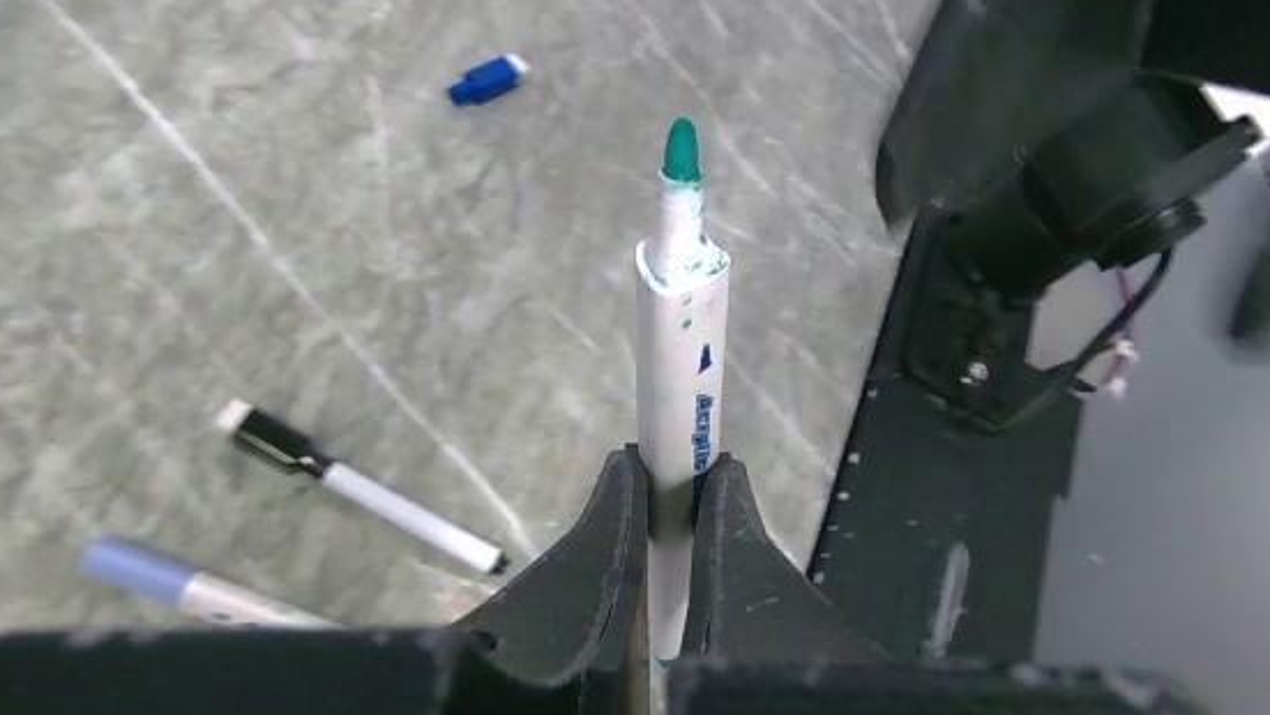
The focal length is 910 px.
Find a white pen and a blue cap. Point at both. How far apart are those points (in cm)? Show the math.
White pen: pixel (263, 434), depth ≈ 30.7 cm
Blue cap: pixel (116, 561), depth ≈ 27.6 cm
Gap in the image plane ≈ 4.8 cm
Depth gap = 30.7 - 27.6 = 3.1 cm
Straight-line distance = sqrt(gap in the image plane^2 + depth gap^2) = sqrt(4.8^2 + 3.1^2) = 5.7 cm
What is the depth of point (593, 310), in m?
0.394
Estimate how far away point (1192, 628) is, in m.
0.468
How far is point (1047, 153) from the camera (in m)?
0.413
